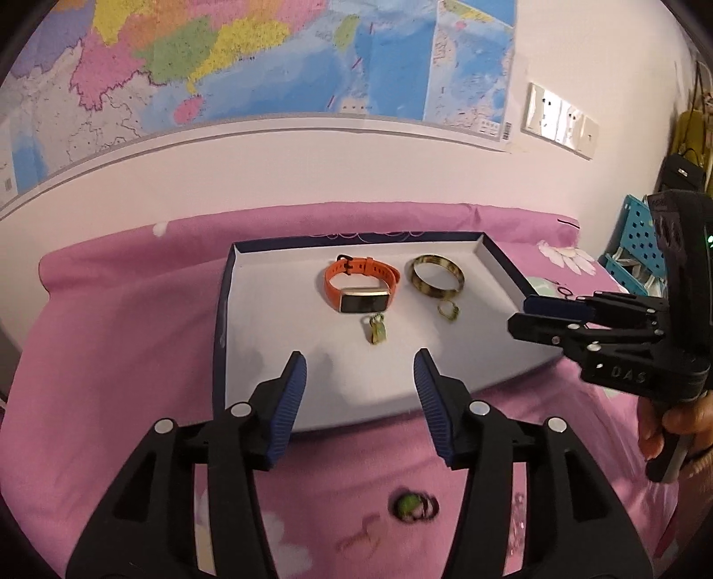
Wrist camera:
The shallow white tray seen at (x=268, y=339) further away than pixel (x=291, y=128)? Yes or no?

no

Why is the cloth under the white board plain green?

The cloth isn't plain green; it is pink with some pale flower shapes.

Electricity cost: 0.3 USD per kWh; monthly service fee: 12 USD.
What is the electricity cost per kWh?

The electricity cost is 0.3 USD per kWh.

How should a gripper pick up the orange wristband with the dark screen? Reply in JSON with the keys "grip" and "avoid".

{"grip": "hold the band gently by its strap", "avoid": "pressing on or scratching the screen"}

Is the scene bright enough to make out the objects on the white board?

Yes, it's well lit

